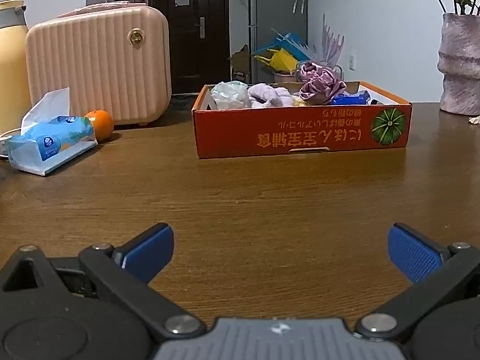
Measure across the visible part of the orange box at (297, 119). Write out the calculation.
Physical span ≈ 32.8 cm
Endpoints: (193, 122), (411, 116)
Apparent span = √((411 - 193)² + (122 - 116)²) = 218 px
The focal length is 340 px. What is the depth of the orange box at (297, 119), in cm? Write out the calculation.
Depth = focal length · physical span / apparent span = 340 · 32.8 / 218 = 51.2 cm
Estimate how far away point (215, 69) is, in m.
4.893
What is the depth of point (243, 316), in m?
0.207
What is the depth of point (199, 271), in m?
0.250
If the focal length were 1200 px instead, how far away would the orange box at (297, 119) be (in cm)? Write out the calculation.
Depth = focal length · physical span / apparent span = 1200 · 32.8 / 218 = 180.6 cm
